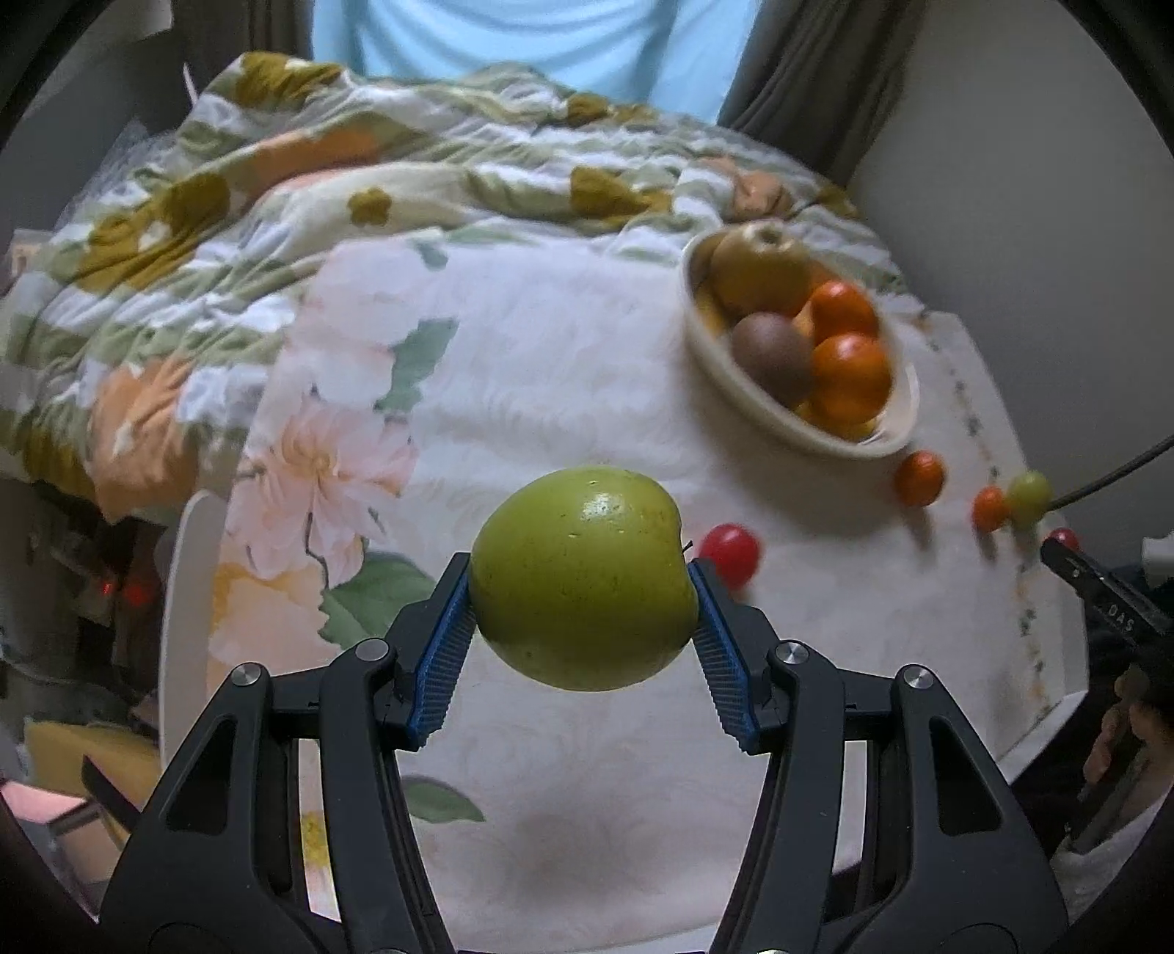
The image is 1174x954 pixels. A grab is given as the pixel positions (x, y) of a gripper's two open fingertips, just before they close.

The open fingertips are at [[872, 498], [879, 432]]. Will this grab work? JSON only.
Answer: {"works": false, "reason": "misses"}

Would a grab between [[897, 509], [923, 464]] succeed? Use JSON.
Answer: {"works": true}

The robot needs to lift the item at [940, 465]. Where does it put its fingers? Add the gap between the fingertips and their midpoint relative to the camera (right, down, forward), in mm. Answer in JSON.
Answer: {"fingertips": [[909, 451], [911, 523]], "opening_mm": 60, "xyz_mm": [225, 25, 253]}

